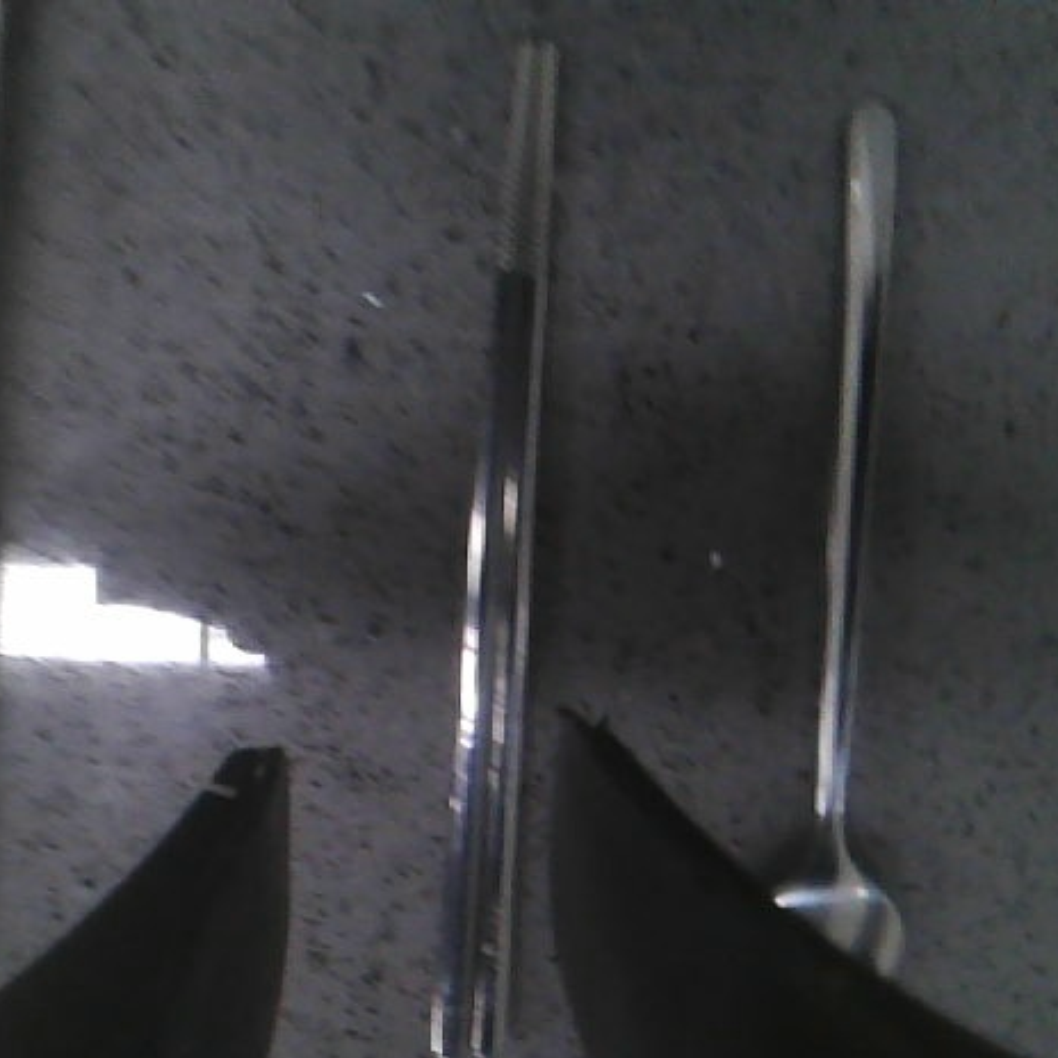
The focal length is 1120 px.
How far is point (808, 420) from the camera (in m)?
0.207
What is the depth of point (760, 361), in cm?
20.5
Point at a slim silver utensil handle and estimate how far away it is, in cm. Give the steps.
Position in the image: (872, 131)
Opposite edges: (835, 824), (875, 104)
Span in pixels = sqrt((875 - 835)**2 + (824 - 104)**2) = 721 px
Real span ~ 13.3 cm
Distance from the camera = focal length * real span / span in pixels = 1120 * 13.3 / 721 = 20.7 cm
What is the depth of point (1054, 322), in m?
0.208
